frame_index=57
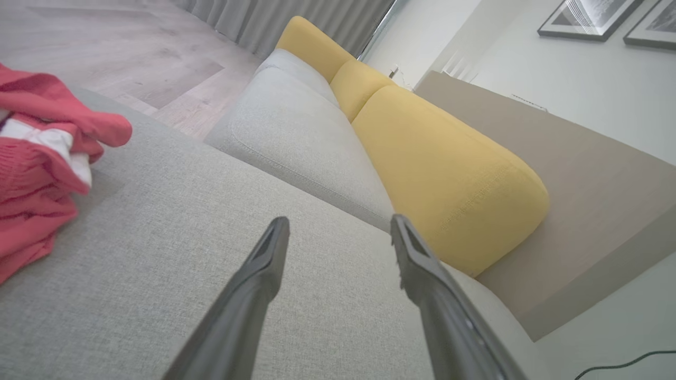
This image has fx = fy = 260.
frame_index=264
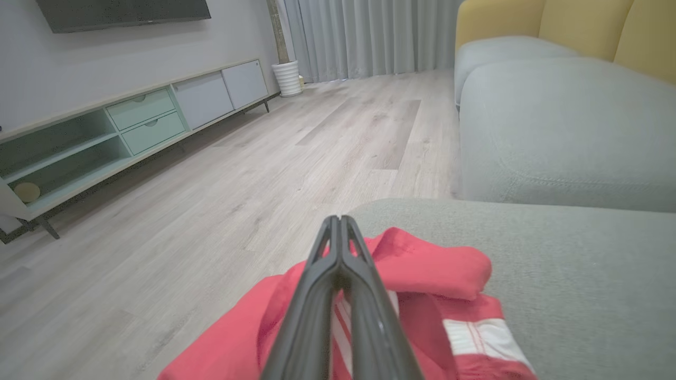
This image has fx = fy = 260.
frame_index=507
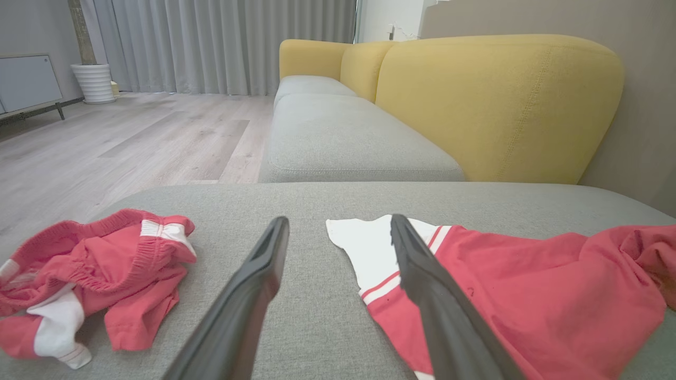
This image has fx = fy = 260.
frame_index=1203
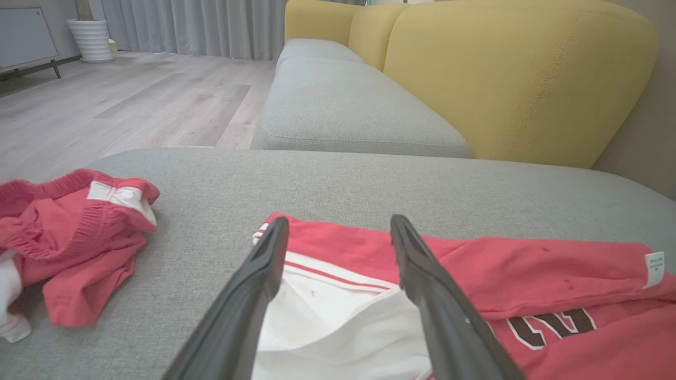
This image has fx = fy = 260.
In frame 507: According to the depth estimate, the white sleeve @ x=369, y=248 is 12 in from the camera.
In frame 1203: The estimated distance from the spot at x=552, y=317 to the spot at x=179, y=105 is 77 in.
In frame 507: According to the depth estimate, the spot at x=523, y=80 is 23 in from the camera.
